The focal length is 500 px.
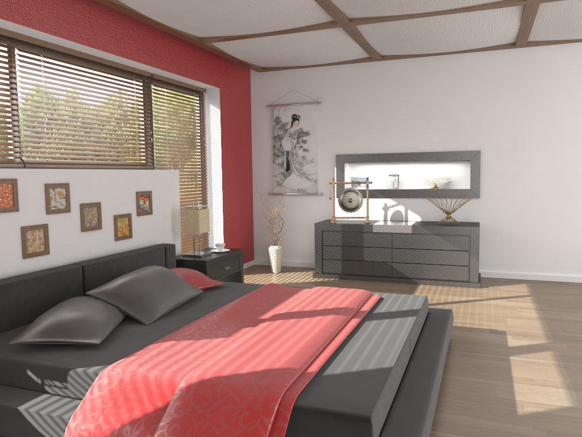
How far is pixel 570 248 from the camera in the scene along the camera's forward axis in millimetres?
5170

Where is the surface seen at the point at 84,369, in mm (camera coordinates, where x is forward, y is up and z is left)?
(2194, -657, 897)

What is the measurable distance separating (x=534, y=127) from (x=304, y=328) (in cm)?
389

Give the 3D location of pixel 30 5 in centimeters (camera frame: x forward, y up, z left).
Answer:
(323, 137, 167)

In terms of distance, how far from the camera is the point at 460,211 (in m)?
5.52

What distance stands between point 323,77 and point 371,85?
60 centimetres

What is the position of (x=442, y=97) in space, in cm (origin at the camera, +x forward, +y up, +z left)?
(549, 132, -165)

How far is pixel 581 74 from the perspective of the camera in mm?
5006

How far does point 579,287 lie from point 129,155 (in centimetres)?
447

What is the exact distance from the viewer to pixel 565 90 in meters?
5.07

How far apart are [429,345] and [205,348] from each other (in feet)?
4.12

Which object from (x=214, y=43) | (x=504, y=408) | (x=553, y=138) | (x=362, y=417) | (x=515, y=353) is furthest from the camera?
(x=553, y=138)

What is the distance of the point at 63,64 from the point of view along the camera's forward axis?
380cm

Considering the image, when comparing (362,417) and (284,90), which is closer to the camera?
(362,417)

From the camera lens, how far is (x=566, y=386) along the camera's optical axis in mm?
2677

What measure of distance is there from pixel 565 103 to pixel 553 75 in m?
0.31

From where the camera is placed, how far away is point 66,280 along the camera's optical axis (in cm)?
318

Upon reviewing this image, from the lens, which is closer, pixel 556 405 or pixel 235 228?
pixel 556 405

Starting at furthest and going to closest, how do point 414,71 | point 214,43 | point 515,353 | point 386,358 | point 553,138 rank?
point 414,71 → point 553,138 → point 214,43 → point 515,353 → point 386,358

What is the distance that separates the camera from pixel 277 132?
6.19 m

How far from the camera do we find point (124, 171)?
13.0 feet

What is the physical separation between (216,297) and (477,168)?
336 cm

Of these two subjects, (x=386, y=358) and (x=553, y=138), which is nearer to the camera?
(x=386, y=358)
